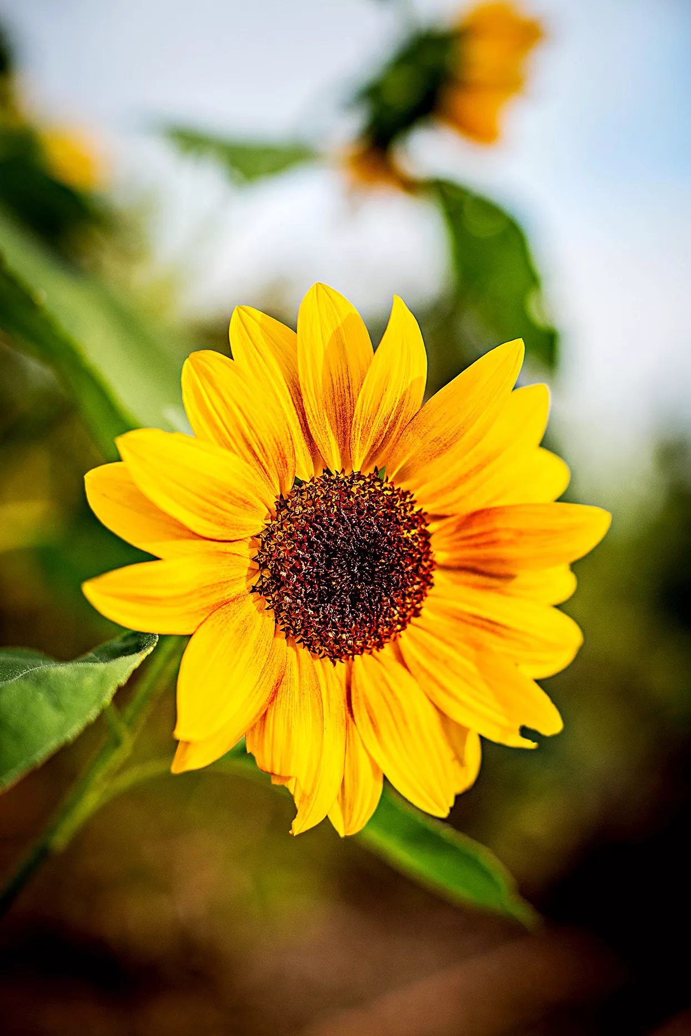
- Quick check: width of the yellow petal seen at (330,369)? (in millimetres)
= 14
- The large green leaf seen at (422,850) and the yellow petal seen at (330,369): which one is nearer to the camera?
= yellow petal
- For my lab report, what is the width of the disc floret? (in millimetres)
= 41
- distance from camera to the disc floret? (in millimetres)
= 222
